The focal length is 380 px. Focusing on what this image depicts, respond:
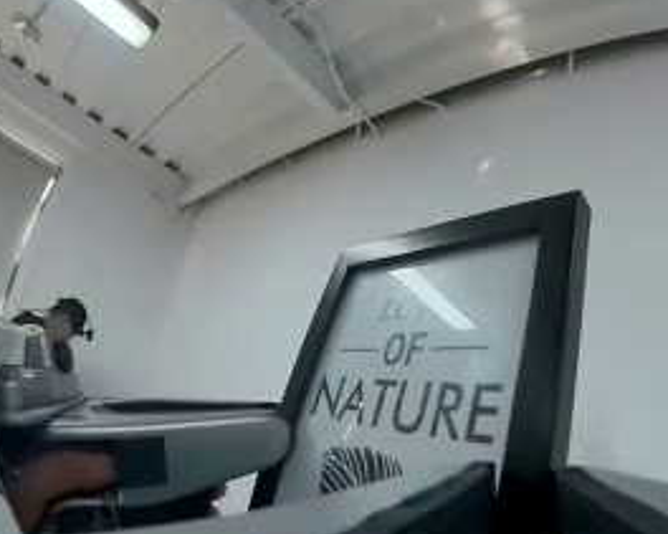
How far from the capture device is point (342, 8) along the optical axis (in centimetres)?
176.4

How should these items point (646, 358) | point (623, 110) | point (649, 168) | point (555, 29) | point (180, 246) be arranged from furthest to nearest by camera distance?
point (180, 246)
point (555, 29)
point (623, 110)
point (649, 168)
point (646, 358)

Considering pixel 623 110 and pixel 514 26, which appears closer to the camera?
pixel 623 110

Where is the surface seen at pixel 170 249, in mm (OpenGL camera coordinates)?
(-1241, 132, -3120)

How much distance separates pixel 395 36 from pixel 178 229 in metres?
2.197

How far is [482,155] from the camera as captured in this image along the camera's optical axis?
4.324 ft

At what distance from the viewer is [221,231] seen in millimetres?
2553

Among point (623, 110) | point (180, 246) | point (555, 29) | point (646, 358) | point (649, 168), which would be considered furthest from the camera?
point (180, 246)

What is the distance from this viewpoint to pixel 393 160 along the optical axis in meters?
1.652

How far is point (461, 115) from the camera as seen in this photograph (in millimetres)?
1473

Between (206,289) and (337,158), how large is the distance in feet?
3.663

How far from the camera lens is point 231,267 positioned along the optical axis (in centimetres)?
229.9

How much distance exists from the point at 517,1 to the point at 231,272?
77.61 inches

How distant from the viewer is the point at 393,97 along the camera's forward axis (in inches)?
71.55

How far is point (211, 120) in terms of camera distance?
2.859 m

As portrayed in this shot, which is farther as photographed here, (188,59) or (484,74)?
(188,59)

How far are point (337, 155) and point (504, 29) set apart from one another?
39.55 inches

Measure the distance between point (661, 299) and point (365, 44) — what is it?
1.853 metres

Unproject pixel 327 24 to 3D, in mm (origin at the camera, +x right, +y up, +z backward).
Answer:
(-117, 1220, -1881)

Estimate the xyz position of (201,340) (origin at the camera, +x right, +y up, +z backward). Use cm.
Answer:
(-74.8, -39.3, -227.6)

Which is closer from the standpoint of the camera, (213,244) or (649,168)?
(649,168)

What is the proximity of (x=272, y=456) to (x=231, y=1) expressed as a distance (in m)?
2.183

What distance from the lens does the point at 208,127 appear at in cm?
293.2
